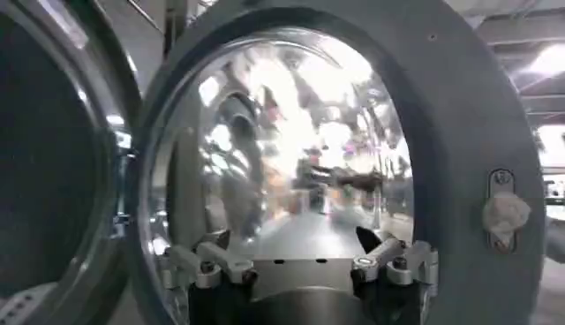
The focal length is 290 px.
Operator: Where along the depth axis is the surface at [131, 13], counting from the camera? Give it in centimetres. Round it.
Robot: Approx. 50 centimetres.
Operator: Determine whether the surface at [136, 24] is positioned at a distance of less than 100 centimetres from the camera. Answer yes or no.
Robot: Yes.
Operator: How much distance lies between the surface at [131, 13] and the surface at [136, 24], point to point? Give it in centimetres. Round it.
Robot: Approx. 2 centimetres.
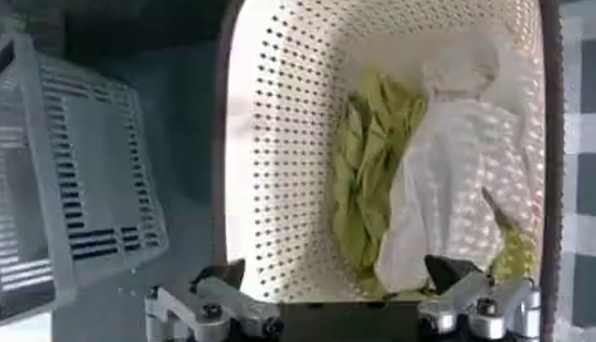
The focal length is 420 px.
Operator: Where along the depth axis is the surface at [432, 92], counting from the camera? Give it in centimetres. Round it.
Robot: Approx. 48 centimetres.
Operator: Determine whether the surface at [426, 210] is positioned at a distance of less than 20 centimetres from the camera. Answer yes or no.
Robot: No.
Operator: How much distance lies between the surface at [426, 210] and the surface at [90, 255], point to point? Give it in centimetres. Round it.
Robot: Approx. 48 centimetres.
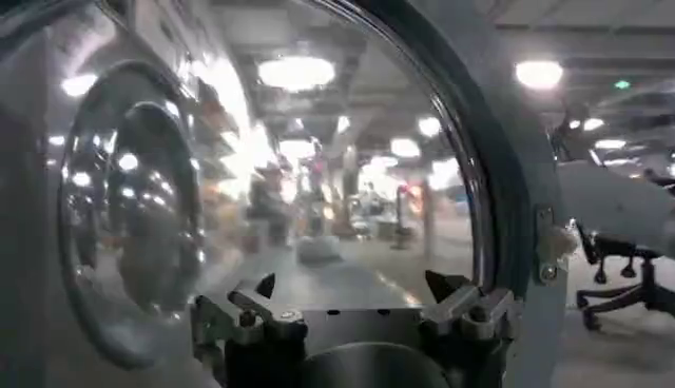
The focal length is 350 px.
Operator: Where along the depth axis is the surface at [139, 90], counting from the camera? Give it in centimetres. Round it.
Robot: Approx. 61 centimetres.
